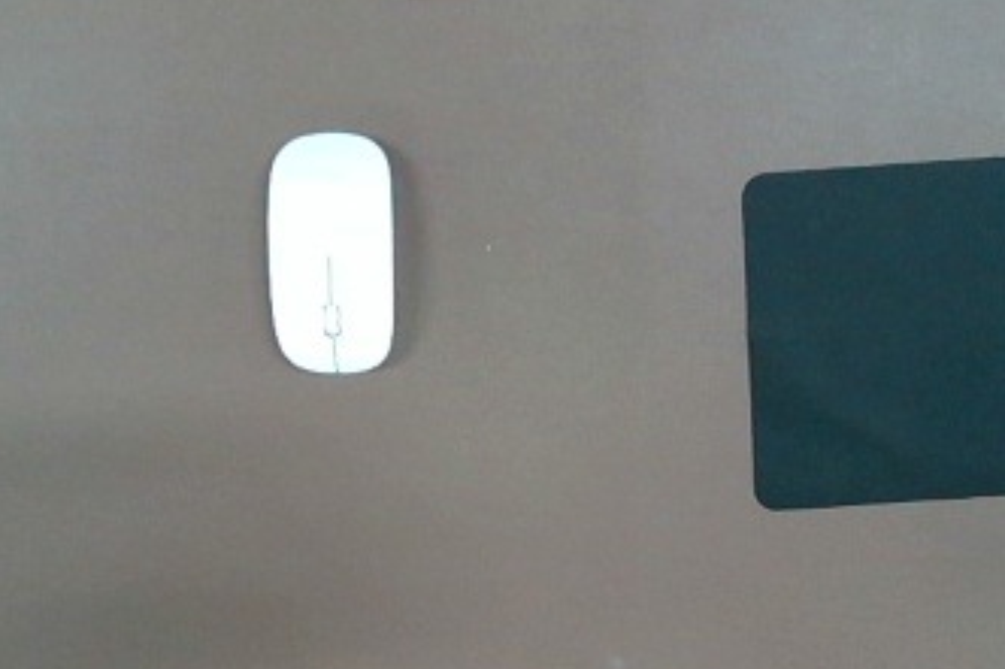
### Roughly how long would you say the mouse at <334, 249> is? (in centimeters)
roughly 11.1 cm

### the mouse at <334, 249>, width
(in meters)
roughly 0.058 m

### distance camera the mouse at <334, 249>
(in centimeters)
roughly 54.5 cm

